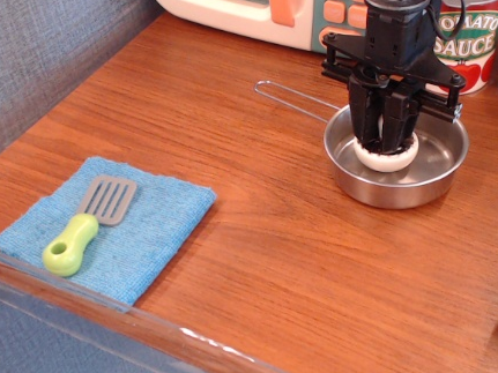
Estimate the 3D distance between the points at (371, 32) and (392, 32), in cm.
1.5
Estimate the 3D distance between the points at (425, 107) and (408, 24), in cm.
5.8
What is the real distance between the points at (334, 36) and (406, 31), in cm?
6.5
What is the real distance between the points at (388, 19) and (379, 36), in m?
0.01
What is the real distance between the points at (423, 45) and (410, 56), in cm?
1.7
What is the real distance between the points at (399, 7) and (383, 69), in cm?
4.7
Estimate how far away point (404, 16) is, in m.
0.41
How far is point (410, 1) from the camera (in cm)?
40.8
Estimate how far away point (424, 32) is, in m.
0.44
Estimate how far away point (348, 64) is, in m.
0.48
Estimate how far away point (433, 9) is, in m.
0.44
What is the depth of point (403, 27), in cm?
41.8
